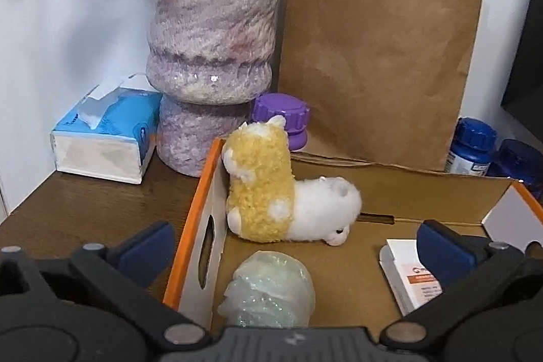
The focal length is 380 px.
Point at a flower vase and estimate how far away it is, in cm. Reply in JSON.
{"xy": [213, 30], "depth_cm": 31.6}
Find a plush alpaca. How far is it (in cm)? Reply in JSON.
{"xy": [269, 207], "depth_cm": 29.9}
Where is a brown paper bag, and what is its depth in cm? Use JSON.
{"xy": [379, 30], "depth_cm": 35.3}
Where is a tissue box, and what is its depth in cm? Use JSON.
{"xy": [117, 150], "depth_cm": 34.5}
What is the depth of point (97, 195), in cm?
33.8
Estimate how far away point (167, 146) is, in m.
0.393
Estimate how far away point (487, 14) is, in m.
0.398
